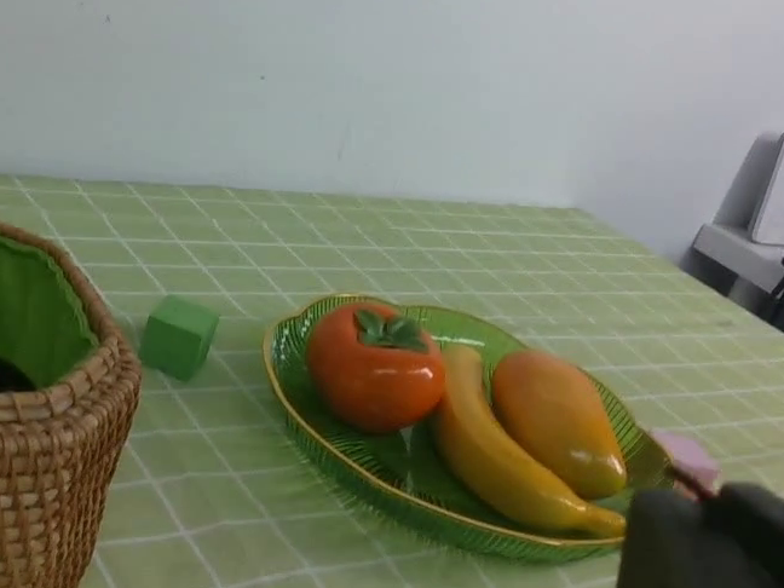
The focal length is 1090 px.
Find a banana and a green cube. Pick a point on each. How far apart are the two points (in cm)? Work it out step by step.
Banana: at (517, 485), depth ≈ 55.2 cm
Green cube: at (184, 322), depth ≈ 59.9 cm
Gap in the image plane ≈ 19.0 cm
Depth gap = 59.9 - 55.2 = 4.7 cm
Total distance = √(gap in the image plane² + depth gap²) = √(19.0² + 4.7²) = 19.6 cm
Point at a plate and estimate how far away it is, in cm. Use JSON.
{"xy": [415, 473], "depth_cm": 58.1}
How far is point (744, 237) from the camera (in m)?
1.285
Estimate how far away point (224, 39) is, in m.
0.833
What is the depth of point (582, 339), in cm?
83.3
